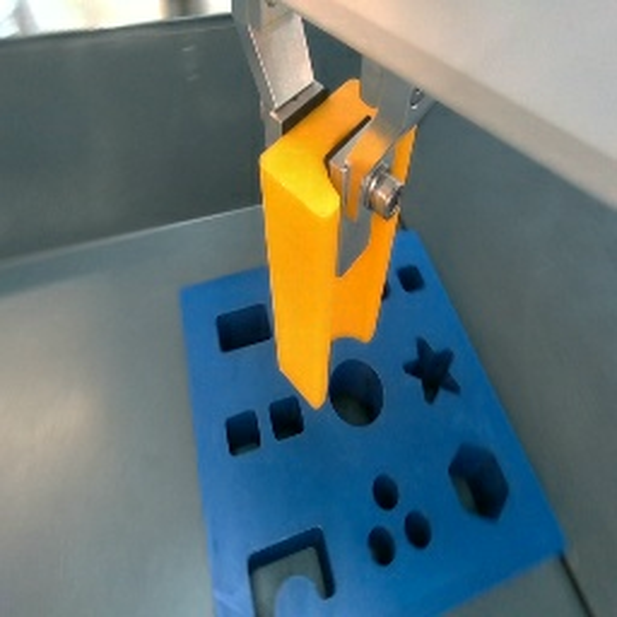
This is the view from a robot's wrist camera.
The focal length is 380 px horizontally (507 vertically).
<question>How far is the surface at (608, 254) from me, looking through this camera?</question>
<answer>About 295 millimetres.</answer>
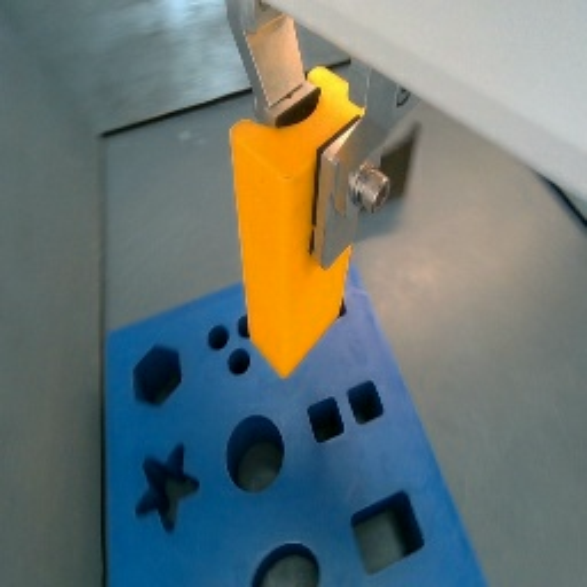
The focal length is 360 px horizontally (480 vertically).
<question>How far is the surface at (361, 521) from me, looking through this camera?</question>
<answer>About 272 millimetres.</answer>
